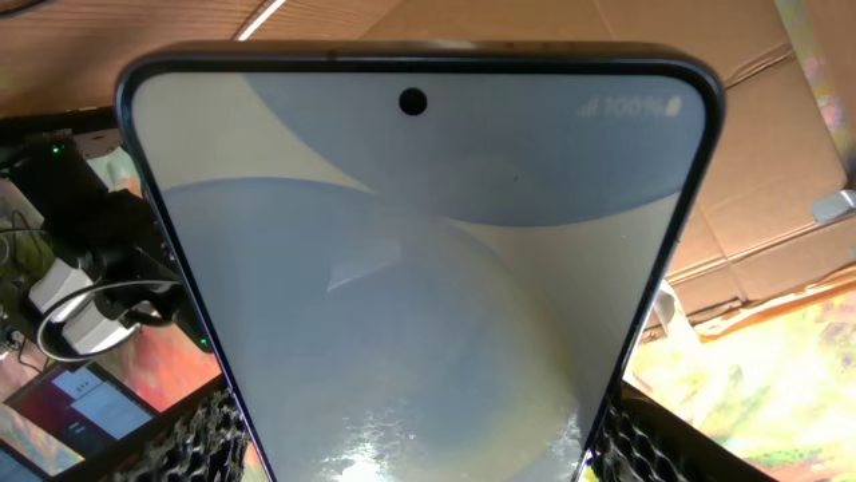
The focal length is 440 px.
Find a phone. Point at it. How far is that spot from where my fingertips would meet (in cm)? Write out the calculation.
Where the fingertips would meet: at (424, 395), depth ≈ 9.5 cm
Phone: at (420, 196), depth ≈ 6.2 cm
Forward = object depth − fingertip depth = 6.2 − 9.5 = -3.3 cm
Right of the fingertips ≈ 0.0 cm
Down from the fingertips ≈ -4.0 cm
Distance = √(forward² + right² + down²) = √((-3.3)² + 0.0² + (-4.0)²) = 5.2 cm
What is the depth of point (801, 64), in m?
0.697
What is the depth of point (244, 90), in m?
0.055
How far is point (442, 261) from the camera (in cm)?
6.8
